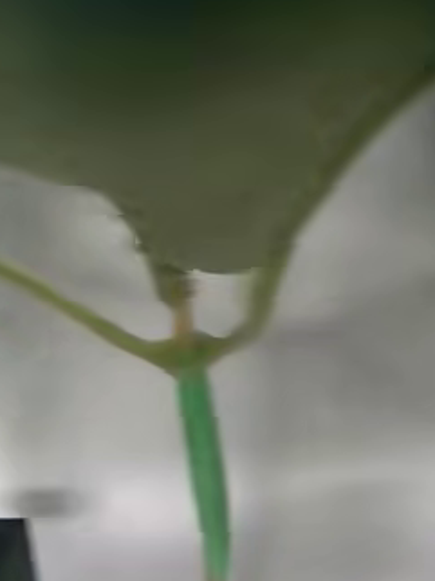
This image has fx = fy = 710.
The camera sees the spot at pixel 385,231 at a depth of 104 millimetres.
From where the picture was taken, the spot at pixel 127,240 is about 103 millimetres away.
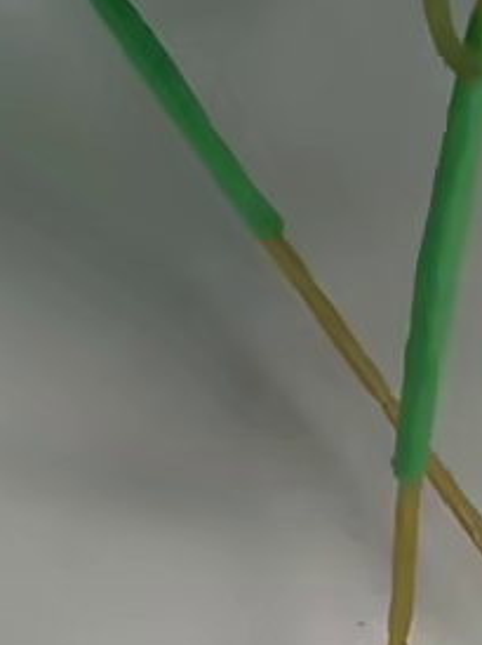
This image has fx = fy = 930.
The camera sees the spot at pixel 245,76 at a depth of 140 millimetres.
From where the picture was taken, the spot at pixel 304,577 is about 141 millimetres away.
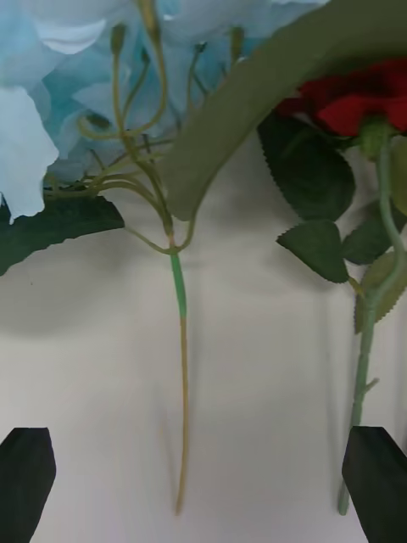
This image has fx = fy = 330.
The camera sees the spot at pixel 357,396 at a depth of 208 millimetres.
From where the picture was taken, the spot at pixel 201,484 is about 212 millimetres away.
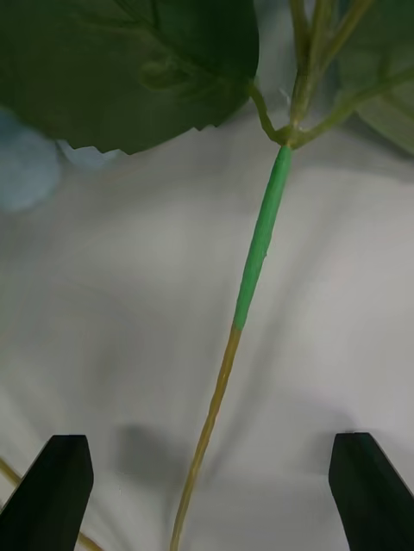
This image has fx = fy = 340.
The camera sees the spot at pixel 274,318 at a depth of 101 millimetres.
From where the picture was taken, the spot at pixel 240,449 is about 108 millimetres away.
